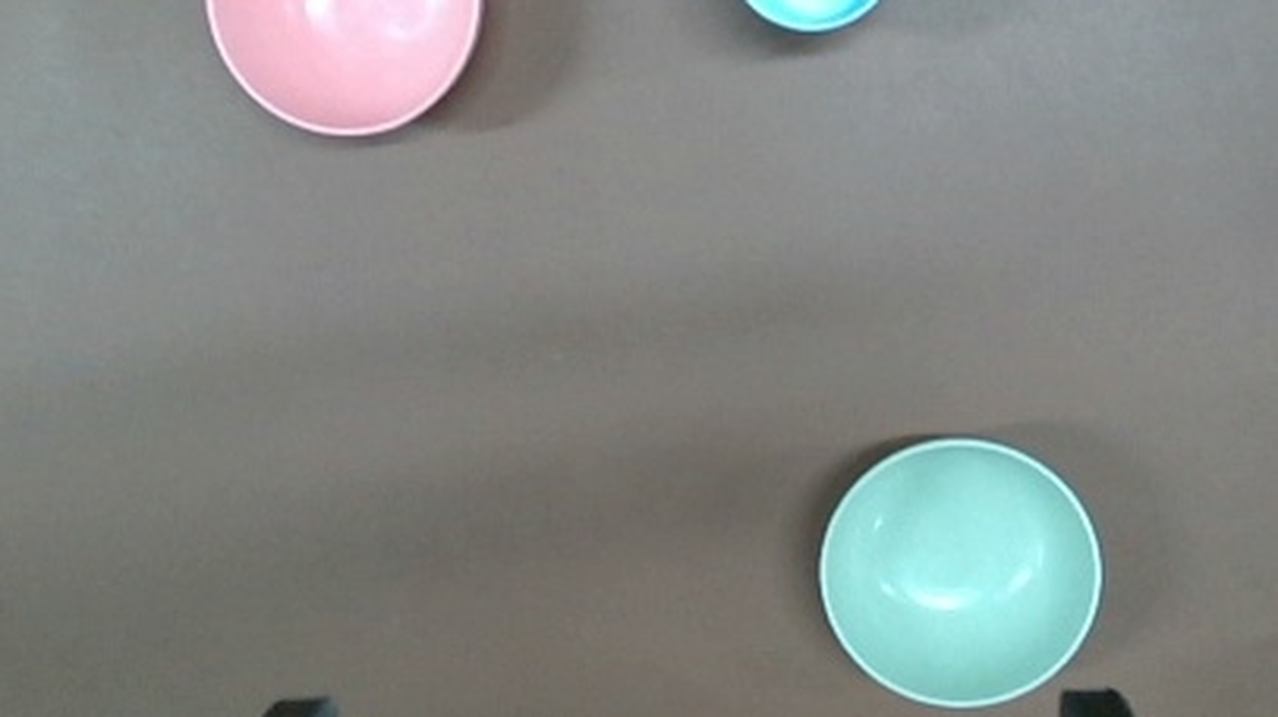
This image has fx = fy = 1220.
1. I'd like the distance from the camera to the green bowl at pixel (961, 551). I need it in cm. Number only.
62.7
2. Is the green bowl at pixel (961, 551) more than 24 cm wide, edge to edge? Reply YES or NO.
NO
